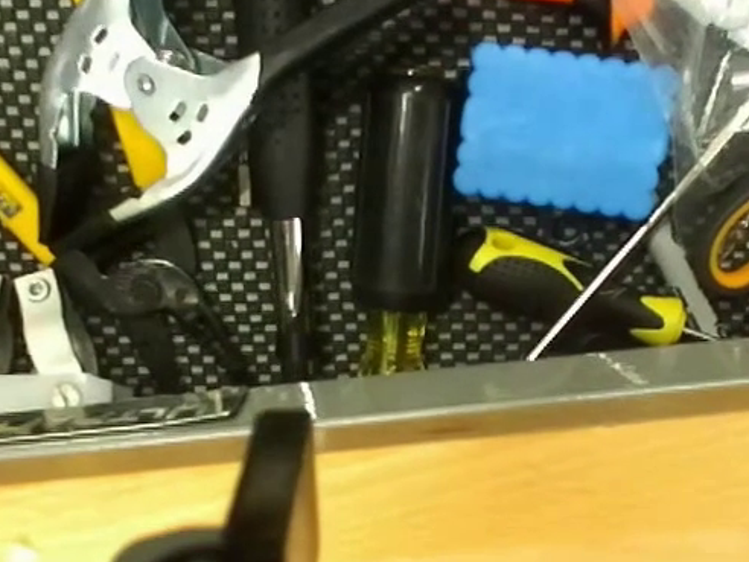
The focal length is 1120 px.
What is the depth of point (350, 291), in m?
0.397
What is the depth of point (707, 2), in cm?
35.6
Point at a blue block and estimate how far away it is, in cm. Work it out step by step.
Position in the image: (564, 121)
Opposite edges: (461, 115), (669, 146)
Apparent span = √((669 − 461)² + (146 − 115)²) = 210 px
Actual span ≈ 6.8 cm
Depth = focal length × actual span / apparent span = 1120 × 6.8 / 210 = 36.3 cm
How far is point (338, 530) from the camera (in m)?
0.303
